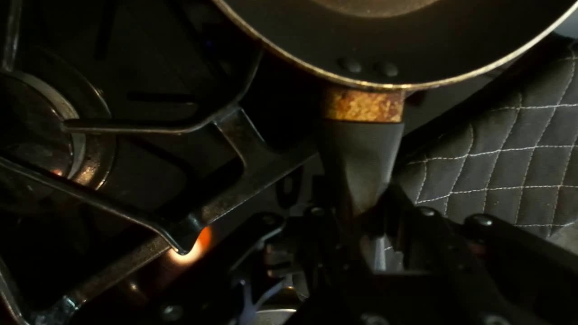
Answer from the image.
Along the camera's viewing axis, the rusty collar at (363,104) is fourteen centimetres out.
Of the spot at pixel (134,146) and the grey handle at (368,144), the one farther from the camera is the spot at pixel (134,146).
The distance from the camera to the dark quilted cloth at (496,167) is twenty-five centimetres.
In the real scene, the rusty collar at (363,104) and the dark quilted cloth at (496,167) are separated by seventeen centimetres, point to point.
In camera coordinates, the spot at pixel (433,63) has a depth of fifteen centimetres.
